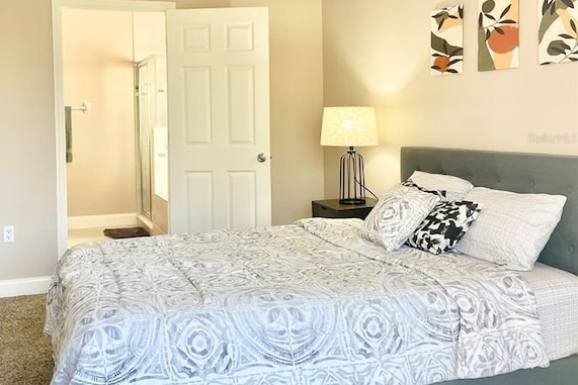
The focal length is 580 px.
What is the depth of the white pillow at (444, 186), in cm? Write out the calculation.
Edge pixels: (412, 173), (467, 194)
True span ≈ 32.6 cm
Apparent span = √((467 - 412)² + (194 - 173)²) = 59 px
Depth = focal length × true span / apparent span = 580 × 32.6 / 59 = 320.5 cm
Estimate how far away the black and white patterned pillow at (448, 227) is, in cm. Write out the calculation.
Edge pixels: (466, 200), (425, 252)
True span ≈ 31.6 cm
Apparent span = √((466 - 425)² + (252 - 200)²) = 66 px
Depth = focal length × true span / apparent span = 580 × 31.6 / 66 = 277.7 cm
